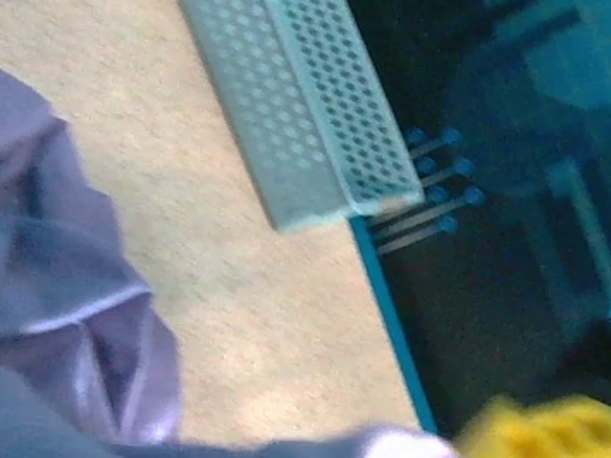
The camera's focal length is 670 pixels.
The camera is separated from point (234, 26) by 598 millimeters.
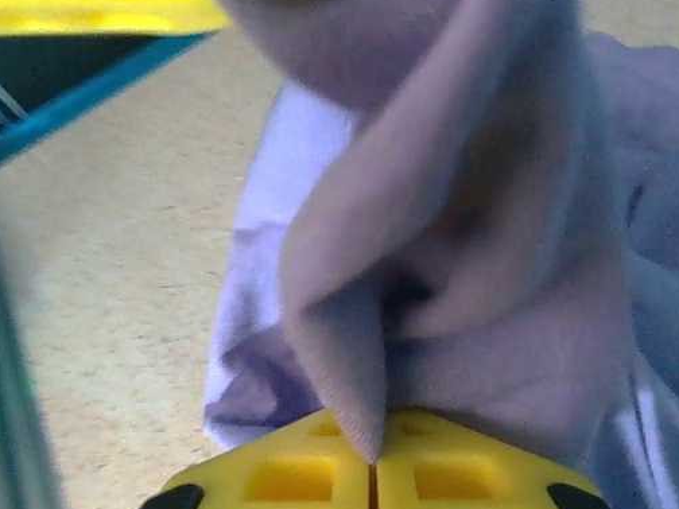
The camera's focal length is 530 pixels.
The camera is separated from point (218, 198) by 411 millimeters.
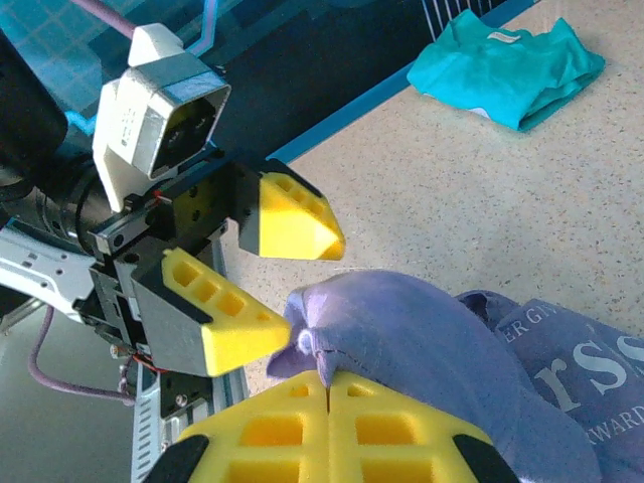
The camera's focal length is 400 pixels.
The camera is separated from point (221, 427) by 66 millimeters.
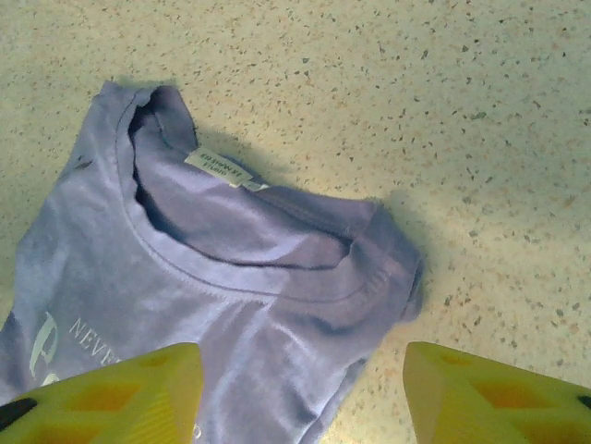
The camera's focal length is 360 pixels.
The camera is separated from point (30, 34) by 340 millimeters.
